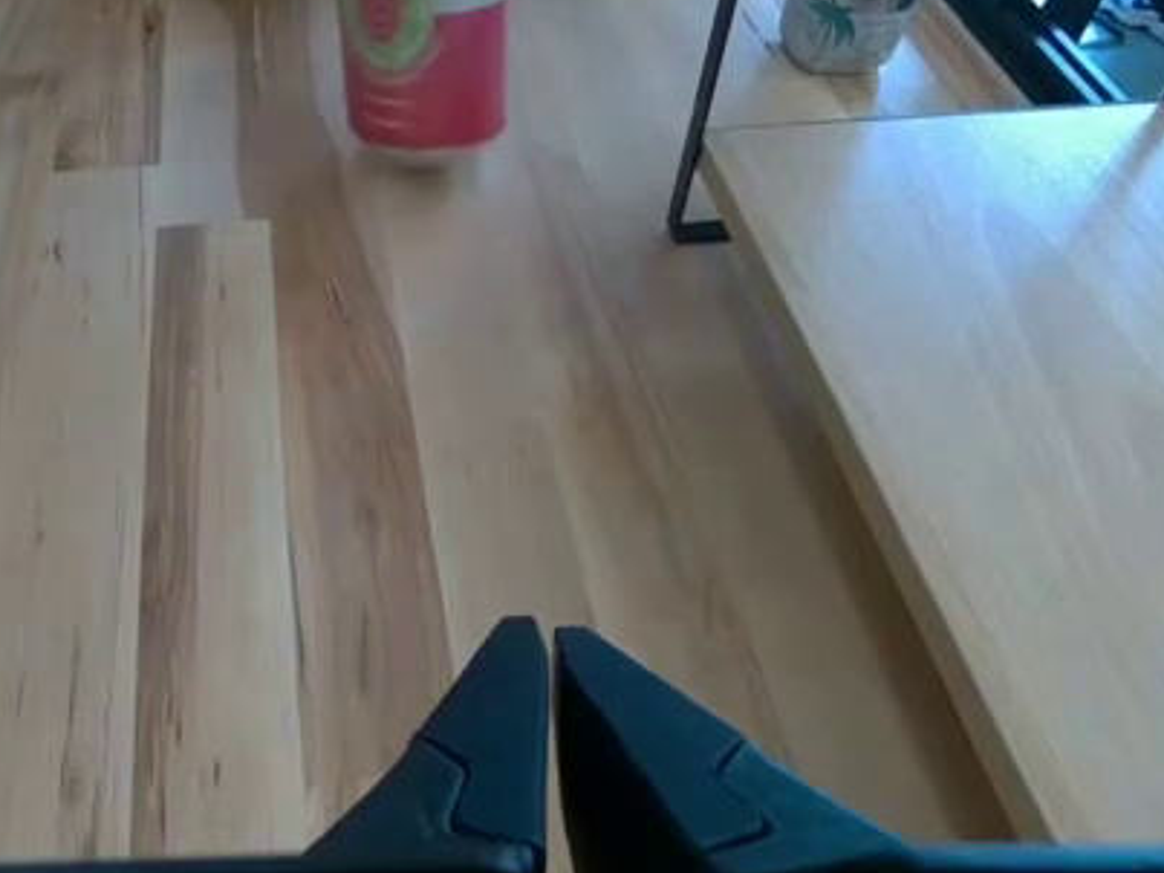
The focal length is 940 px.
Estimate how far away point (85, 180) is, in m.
0.384
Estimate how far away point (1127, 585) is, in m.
0.241
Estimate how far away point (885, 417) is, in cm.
27.0
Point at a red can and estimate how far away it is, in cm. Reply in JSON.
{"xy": [420, 21], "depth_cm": 34.2}
